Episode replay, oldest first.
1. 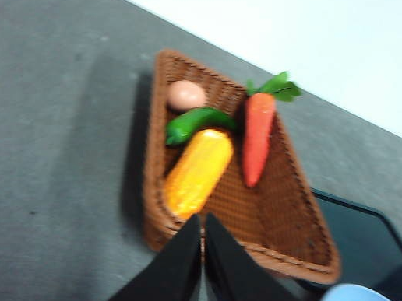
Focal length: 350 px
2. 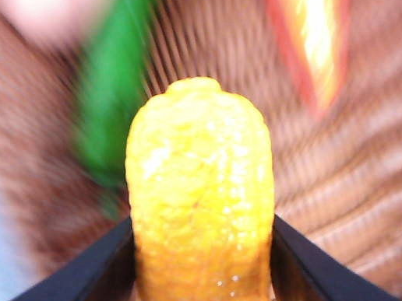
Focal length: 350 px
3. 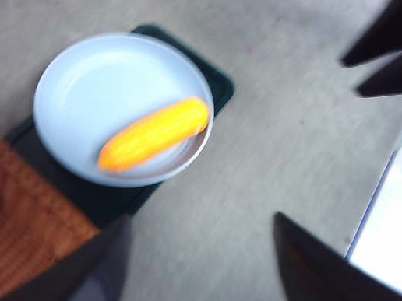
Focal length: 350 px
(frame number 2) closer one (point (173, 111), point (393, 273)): point (173, 111)
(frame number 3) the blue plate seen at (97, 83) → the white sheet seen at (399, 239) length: 17 inches
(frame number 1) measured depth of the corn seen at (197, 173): 13 inches
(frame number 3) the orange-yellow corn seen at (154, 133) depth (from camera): 16 inches
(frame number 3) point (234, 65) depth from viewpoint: 20 inches
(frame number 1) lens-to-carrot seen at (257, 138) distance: 18 inches
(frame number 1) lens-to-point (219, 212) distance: 15 inches
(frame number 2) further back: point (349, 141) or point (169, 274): point (349, 141)
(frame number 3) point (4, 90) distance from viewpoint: 17 inches
